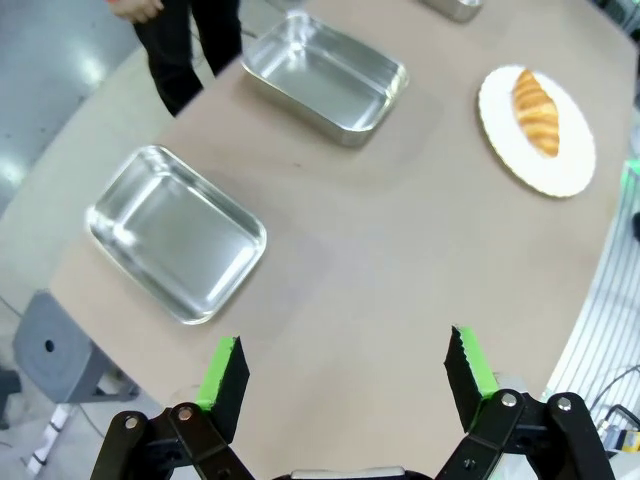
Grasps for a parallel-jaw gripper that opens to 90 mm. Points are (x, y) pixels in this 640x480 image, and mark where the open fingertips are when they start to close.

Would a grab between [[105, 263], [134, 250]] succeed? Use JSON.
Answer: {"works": true}

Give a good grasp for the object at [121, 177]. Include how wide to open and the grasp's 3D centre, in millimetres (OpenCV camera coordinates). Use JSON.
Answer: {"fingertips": [[169, 188], [197, 156]], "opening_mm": 49, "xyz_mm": [-155, -84, 389]}

